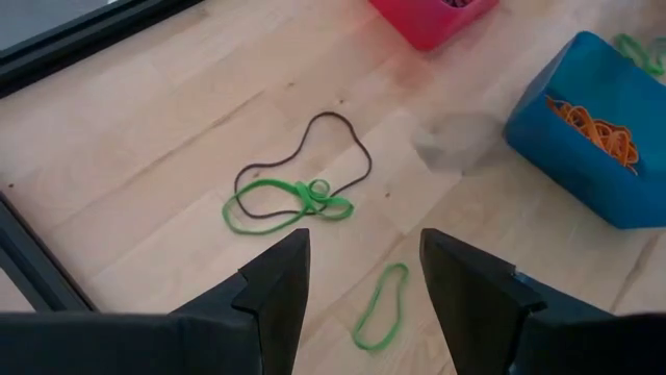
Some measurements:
To get to the cut-off blue basket at (593, 78), must the red basket at (427, 20) move right or left in the picture?
right
The red basket at (427, 20) doesn't move. Which direction in the frame, up or down, does the cut-off blue basket at (593, 78) have to travel to reach it?
up
